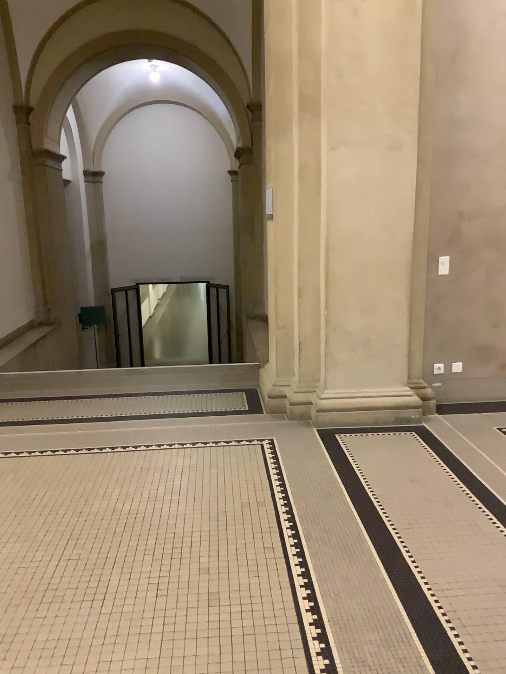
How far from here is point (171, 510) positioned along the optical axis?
308 centimetres

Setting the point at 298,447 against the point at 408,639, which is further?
the point at 298,447

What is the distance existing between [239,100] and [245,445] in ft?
9.68

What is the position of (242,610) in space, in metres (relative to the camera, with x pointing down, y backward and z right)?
(1.15, -2.29, -0.04)

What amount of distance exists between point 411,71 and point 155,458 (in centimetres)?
320

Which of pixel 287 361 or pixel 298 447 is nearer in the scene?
pixel 298 447

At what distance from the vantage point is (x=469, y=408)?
4691 millimetres

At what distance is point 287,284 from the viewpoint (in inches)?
174

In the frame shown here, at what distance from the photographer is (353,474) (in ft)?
11.4

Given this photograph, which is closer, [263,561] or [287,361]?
[263,561]

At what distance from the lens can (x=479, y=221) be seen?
4.47 metres

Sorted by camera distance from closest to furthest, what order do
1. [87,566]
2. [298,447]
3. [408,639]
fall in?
[408,639], [87,566], [298,447]

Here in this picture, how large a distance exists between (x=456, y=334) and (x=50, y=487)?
3.33 meters

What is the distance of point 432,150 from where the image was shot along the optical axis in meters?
4.34

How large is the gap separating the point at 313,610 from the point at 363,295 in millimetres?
2439

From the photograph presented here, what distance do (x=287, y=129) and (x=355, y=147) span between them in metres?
0.55

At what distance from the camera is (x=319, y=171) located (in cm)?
404

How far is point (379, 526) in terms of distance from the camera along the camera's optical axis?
2885 millimetres

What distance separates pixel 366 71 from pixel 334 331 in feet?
6.03

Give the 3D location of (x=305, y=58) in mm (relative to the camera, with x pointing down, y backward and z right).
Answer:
(-1912, -3945, 378)

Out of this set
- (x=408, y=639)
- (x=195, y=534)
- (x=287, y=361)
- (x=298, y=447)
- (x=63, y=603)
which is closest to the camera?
(x=408, y=639)

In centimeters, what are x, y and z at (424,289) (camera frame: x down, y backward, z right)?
(-32, -442, 136)

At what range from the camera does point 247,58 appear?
466cm
